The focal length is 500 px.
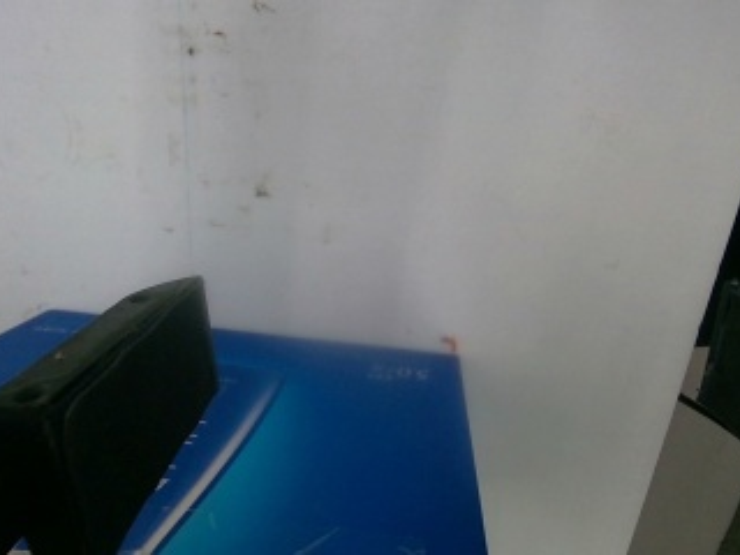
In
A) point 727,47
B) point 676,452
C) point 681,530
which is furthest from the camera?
point 681,530

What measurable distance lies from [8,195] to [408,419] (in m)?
0.248

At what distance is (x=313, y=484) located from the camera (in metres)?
0.189

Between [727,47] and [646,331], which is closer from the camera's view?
[727,47]

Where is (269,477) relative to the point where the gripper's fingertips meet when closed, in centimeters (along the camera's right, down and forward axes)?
(-5.6, 6.8, 7.9)

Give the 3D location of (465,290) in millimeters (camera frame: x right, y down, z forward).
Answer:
(54, 7, 280)

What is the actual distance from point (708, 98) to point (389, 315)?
0.657 feet

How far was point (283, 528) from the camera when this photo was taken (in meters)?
0.168

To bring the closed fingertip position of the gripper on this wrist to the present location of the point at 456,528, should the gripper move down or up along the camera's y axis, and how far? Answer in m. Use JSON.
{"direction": "down", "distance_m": 0.081}

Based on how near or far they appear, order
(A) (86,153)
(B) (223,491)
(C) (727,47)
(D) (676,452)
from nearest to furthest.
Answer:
1. (B) (223,491)
2. (C) (727,47)
3. (A) (86,153)
4. (D) (676,452)

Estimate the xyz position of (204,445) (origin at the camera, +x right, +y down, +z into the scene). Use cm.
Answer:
(-6.5, 6.7, 20.4)

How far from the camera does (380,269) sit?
280mm

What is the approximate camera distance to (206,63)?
0.254 m

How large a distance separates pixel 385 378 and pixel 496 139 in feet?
0.445

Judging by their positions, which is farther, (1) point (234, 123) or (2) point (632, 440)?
(2) point (632, 440)

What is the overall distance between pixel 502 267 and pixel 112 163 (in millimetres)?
217

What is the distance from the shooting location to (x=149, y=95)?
26.1cm

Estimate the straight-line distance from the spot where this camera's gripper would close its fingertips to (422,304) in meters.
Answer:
0.174

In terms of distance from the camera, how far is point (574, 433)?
30.4cm

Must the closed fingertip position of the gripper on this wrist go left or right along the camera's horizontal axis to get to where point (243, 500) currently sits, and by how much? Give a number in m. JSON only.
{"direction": "left", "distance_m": 0.063}

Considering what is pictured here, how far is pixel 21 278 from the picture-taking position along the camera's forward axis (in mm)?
301

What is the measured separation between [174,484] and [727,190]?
0.292 m

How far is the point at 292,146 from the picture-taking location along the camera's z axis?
263 millimetres

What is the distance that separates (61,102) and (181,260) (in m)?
0.098

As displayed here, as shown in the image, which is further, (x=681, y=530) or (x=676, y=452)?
(x=681, y=530)

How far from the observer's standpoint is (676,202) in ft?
0.834

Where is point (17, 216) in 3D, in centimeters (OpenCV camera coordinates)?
(-19.4, -3.4, 28.9)
